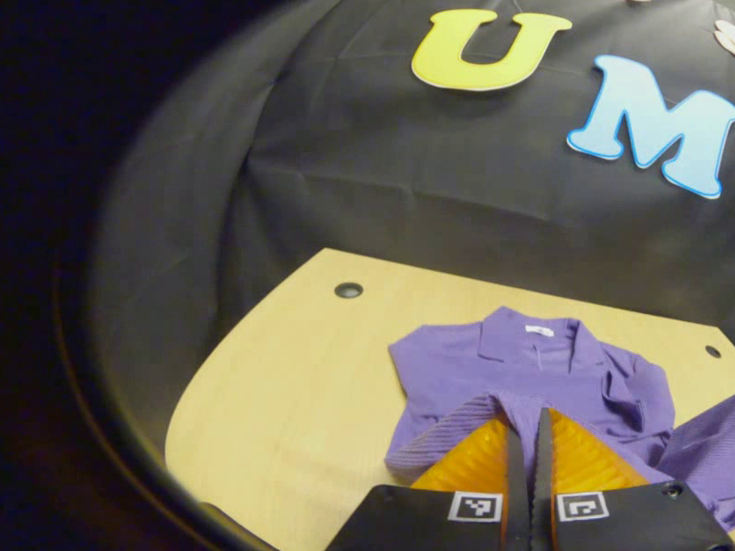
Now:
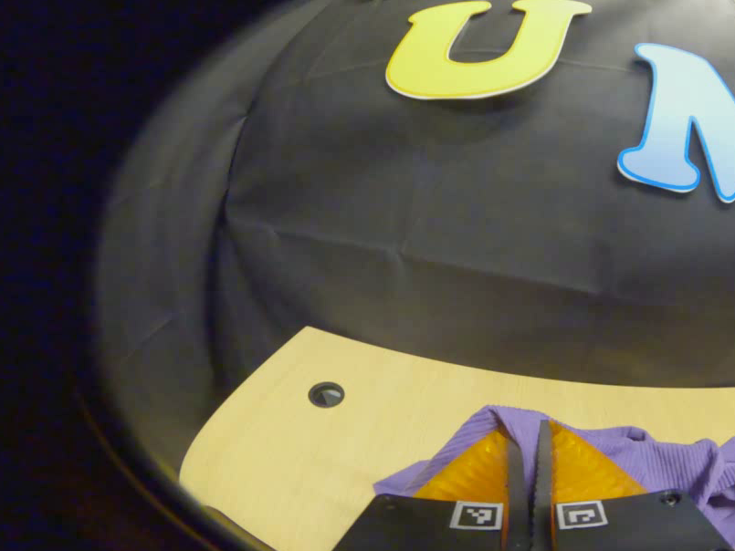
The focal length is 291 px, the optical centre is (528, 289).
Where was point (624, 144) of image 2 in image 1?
[573, 126]
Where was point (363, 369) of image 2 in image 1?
[374, 278]
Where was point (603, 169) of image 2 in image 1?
[558, 141]
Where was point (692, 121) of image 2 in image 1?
[624, 113]
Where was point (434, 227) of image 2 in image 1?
[439, 174]
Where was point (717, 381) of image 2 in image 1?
[642, 304]
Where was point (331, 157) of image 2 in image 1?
[362, 120]
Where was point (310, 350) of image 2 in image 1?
[333, 263]
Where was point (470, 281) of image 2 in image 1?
[461, 211]
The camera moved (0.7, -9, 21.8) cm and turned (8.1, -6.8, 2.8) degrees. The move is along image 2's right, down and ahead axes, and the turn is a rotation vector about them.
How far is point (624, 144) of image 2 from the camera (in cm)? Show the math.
Same point in image 1: (573, 126)
Lens distortion: too large to triangulate
Depth ~ 35.2 cm
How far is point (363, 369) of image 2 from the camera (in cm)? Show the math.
Same point in image 1: (374, 278)
Lens distortion: too large to triangulate
Depth ~ 42.0 cm
